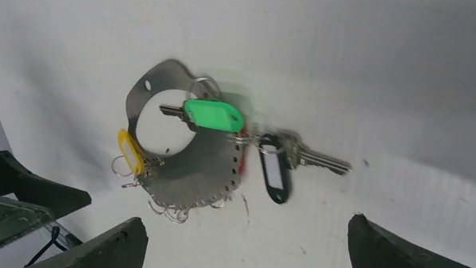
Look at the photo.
1. Could the fingertips reach the green tag only by traveling more than 50 mm in a straight line?
yes
2. Compared with the green tag, is the key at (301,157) further right or left in the photo?
right
3. In image coordinates, must the key move up or down to reach the green tag?
up
